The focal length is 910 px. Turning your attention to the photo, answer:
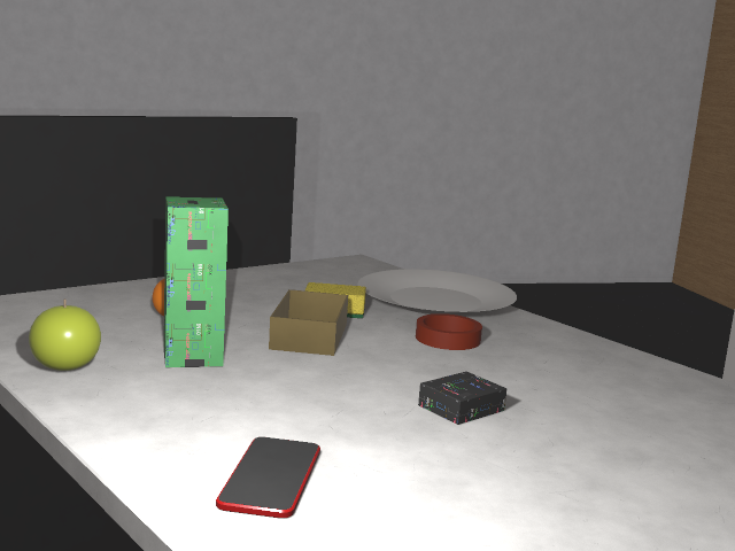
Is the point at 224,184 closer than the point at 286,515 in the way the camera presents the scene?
No

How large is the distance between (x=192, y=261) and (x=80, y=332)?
0.500ft

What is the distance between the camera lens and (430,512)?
0.81 meters

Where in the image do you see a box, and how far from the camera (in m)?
[462,397], 1.012 m

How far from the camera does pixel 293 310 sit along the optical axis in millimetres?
1341

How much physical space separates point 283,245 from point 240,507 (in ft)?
4.06

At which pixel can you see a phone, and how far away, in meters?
(269, 478), 0.840 meters

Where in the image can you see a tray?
(308, 331)

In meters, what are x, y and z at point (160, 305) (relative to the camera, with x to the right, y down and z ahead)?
(-0.293, 0.043, 1.285)

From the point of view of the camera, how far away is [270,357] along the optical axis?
1.18m

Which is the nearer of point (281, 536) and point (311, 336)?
point (281, 536)

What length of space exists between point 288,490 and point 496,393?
317 mm

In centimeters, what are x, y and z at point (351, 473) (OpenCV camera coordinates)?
(-1.5, 19.1, 87.8)

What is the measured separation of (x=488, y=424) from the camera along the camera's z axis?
40.10 inches

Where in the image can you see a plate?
(438, 290)

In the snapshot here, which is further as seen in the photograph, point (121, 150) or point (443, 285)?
point (121, 150)

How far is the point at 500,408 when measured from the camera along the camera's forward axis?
105.2cm

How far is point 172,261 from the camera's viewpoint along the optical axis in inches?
42.78

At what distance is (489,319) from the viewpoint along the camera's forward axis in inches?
55.83

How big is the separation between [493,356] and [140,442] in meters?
0.53

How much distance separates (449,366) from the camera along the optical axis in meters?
1.19
